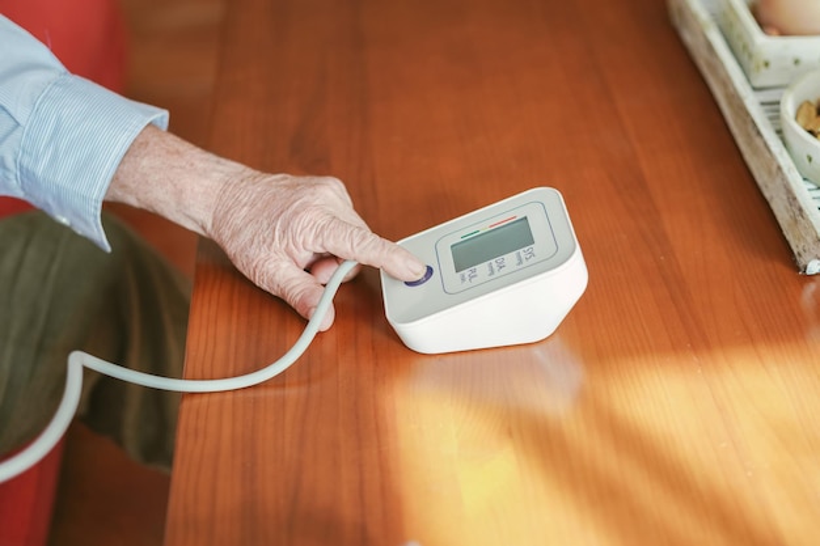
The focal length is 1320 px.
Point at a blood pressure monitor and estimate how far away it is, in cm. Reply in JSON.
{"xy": [489, 276], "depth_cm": 80.7}
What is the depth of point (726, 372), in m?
0.803
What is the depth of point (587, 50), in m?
1.038
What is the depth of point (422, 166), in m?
0.950
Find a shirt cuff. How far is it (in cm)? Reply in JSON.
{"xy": [79, 151], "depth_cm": 89.9}
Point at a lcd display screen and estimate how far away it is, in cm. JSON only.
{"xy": [491, 244], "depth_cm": 82.8}
